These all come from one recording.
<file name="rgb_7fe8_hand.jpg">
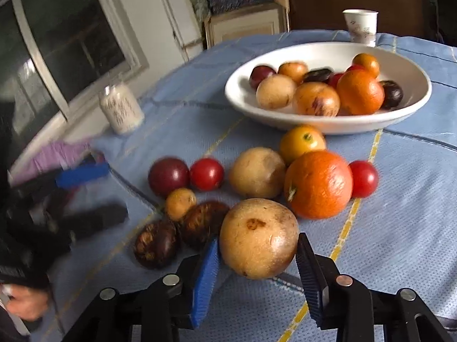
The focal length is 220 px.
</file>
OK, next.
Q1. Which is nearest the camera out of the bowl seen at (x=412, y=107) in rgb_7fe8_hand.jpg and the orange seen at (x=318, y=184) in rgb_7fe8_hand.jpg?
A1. The orange.

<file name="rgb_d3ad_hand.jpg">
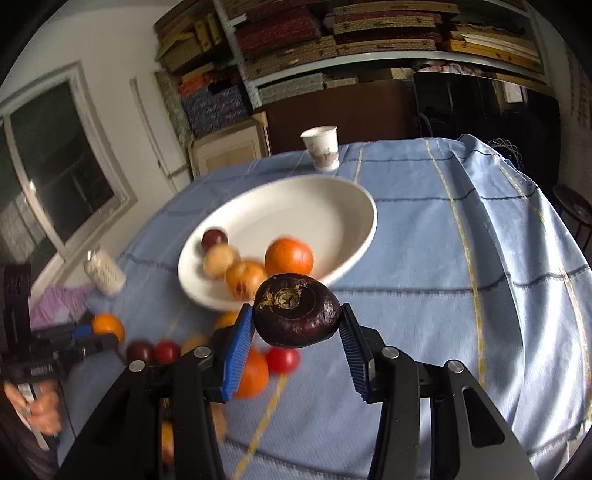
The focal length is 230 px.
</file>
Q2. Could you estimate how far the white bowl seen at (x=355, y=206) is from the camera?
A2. Approx. 11.0 in.

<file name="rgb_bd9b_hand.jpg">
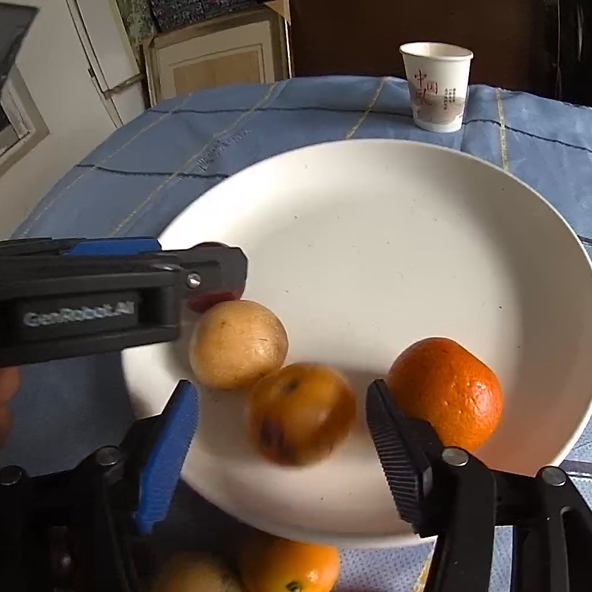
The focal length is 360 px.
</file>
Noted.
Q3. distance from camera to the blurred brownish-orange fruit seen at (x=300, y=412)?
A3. Approx. 4.8 in.

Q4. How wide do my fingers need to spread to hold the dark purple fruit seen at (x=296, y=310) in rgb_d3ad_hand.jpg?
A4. Approx. 1.8 in.

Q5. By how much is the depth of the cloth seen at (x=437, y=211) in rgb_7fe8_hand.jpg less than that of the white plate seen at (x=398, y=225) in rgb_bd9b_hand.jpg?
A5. 4.1 in.

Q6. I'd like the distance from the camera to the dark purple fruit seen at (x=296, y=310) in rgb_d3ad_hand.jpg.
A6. Approx. 4.4 in.

